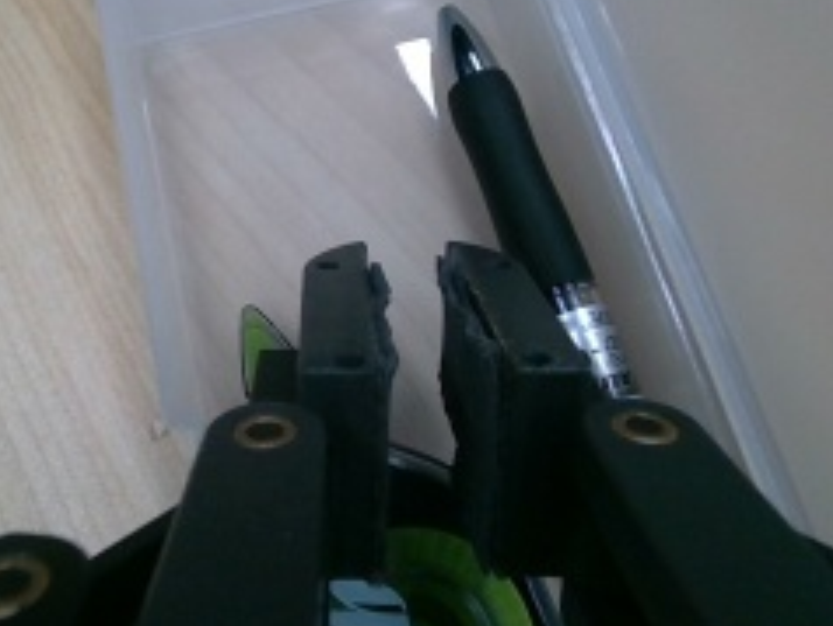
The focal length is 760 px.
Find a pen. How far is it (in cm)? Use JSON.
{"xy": [530, 222], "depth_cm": 11.9}
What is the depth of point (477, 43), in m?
0.13
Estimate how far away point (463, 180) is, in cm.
13.2
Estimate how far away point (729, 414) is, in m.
0.12
